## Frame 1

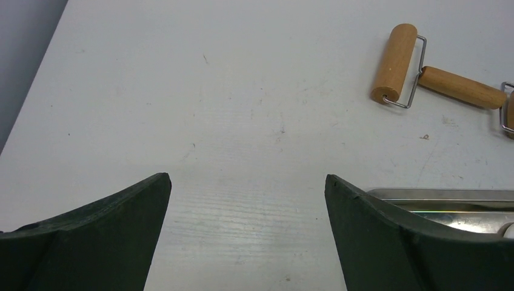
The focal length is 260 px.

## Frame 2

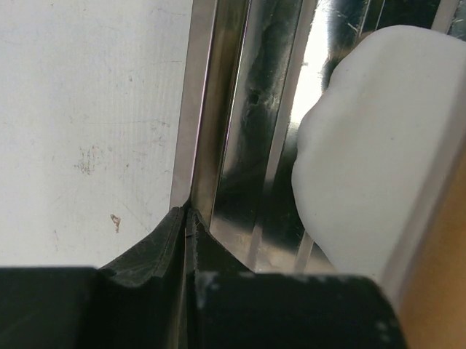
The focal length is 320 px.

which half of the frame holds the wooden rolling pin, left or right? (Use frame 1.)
right
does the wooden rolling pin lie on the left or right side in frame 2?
right
